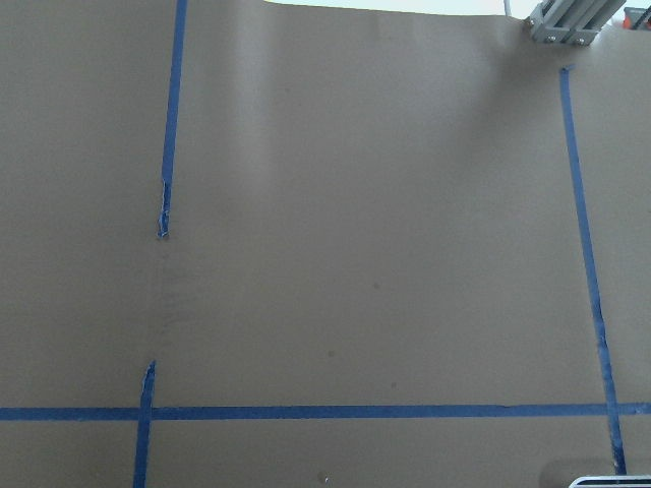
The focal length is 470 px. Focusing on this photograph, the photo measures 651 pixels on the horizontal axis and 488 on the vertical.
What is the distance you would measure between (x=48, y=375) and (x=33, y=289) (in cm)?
7.4

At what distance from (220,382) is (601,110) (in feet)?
1.532

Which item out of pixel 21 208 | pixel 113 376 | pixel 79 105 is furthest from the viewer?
pixel 79 105

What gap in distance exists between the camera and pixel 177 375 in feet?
1.290

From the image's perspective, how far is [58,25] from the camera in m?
0.462

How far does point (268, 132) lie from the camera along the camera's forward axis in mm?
455

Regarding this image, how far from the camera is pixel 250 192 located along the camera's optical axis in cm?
43.9

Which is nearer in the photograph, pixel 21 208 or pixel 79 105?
pixel 21 208

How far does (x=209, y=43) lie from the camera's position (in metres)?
0.473

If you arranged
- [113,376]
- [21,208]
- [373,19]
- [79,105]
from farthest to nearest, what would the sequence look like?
[373,19], [79,105], [21,208], [113,376]

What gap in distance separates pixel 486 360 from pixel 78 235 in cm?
37.6

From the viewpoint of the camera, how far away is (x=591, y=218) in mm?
463

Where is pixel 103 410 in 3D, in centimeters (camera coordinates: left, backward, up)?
(18.0, -38.1, -13.2)

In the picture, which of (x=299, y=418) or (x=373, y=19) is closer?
(x=299, y=418)

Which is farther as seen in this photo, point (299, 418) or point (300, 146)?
point (300, 146)

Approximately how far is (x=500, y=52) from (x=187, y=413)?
46.8 centimetres

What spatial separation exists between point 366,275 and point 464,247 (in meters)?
0.097

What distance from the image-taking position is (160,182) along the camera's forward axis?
43.3cm

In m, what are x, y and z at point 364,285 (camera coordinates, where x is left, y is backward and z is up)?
(-0.035, -0.427, -0.035)

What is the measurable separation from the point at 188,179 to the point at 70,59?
170 millimetres

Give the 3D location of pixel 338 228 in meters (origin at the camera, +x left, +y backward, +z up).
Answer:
(-0.011, -0.438, 0.017)

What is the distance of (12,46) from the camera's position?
1.485 feet

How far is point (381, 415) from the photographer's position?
400 millimetres
